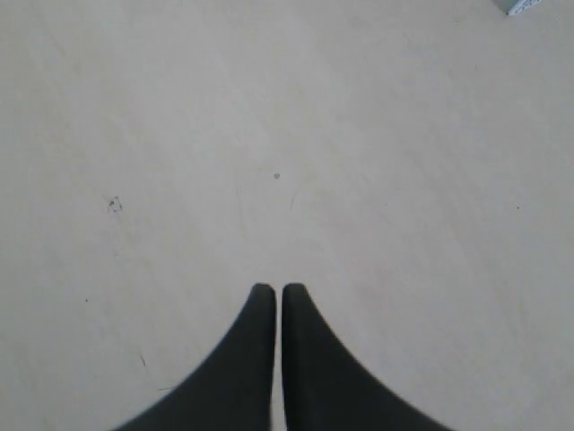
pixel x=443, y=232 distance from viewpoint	36.1 centimetres
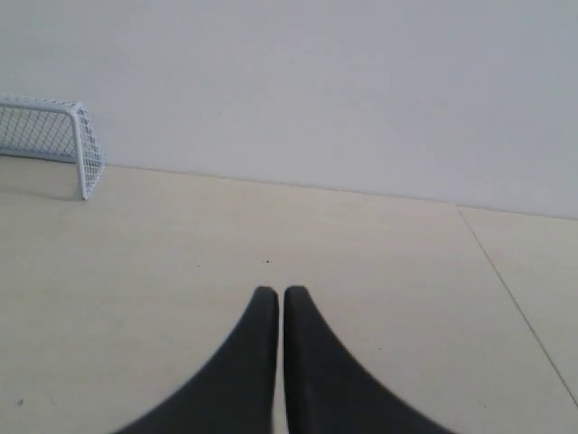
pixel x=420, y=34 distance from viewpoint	53.6 centimetres
